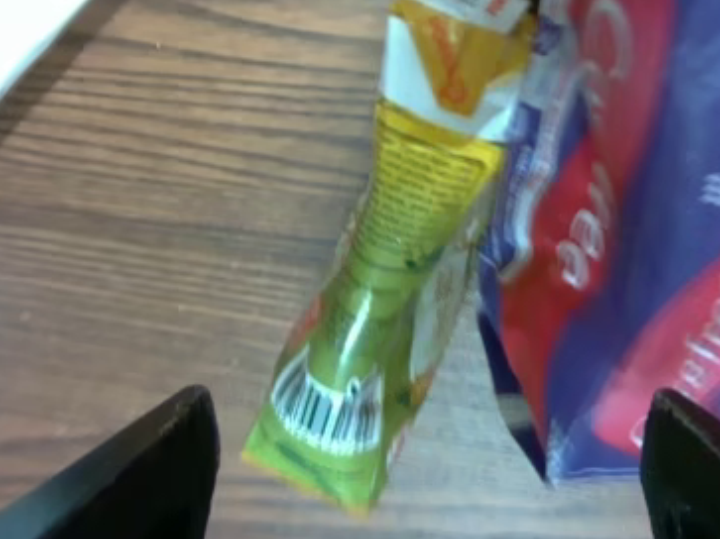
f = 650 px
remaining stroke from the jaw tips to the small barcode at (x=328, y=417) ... 1.9in.
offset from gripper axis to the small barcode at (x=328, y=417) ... 1.0in left, then 1.8in down.
